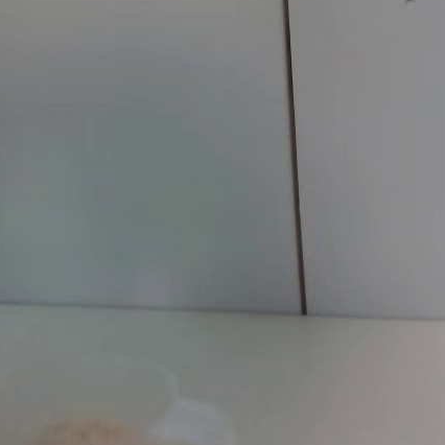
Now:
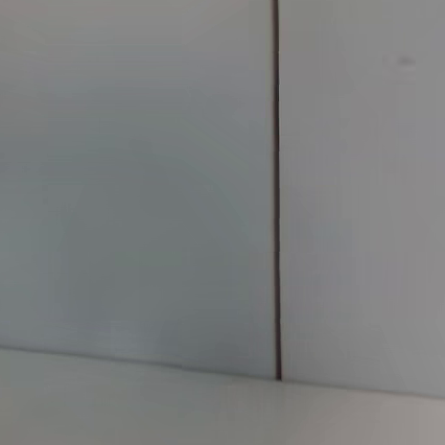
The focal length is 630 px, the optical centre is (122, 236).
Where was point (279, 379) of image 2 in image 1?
[306, 315]
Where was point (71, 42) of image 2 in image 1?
[87, 8]
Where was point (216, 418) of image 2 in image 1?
[247, 351]
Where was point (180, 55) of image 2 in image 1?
[192, 12]
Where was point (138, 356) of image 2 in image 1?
[170, 304]
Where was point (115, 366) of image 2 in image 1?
[149, 314]
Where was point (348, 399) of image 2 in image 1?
[371, 328]
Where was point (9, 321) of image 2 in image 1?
[47, 280]
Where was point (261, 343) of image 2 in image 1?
[286, 282]
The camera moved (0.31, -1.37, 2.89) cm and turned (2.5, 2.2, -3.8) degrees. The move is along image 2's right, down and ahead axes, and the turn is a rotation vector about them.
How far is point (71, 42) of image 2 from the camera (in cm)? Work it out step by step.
Same point in image 1: (87, 8)
Lens distortion: small
Corrected for the turn = (87, 8) rotated by (-2.5, -2.2, 3.8) degrees = (77, 36)
Parallax in x = 77 - 71 = 6 px, too small to triangulate
Depth by eye: about 47.9 cm
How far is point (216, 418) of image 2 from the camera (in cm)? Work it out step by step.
Same point in image 1: (247, 351)
Lens distortion: small
Corrected for the turn = (247, 351) rotated by (-2.5, -2.2, 3.8) degrees = (214, 386)
Parallax in y = 386 - 418 = -32 px
Pixels from centre = 386 - 236 = 150 px
Depth = (focal length * move down - pixels from centre * move ahead) / parallax = (630 * (-1.37) - 150 * 2.89) / (-32) = (-863.1 - 433.5) / (-32) = -1296.6 / (-32) = 40.5 cm
